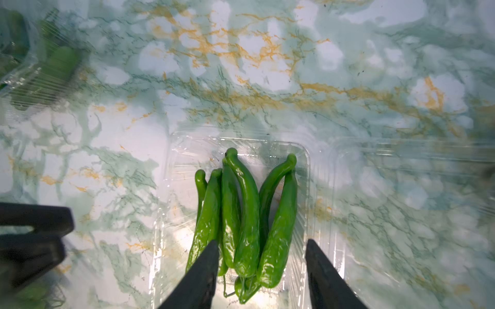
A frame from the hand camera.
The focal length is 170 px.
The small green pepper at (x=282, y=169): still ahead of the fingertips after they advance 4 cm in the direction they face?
Yes
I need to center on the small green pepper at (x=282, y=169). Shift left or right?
Right
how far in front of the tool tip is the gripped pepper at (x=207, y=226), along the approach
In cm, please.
5.0 cm
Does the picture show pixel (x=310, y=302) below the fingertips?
Yes
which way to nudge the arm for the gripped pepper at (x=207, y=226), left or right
Left
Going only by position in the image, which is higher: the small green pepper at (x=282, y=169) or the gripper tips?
The small green pepper at (x=282, y=169)
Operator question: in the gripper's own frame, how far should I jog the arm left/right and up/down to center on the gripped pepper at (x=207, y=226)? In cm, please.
Left by 4.6 cm; down by 4.1 cm
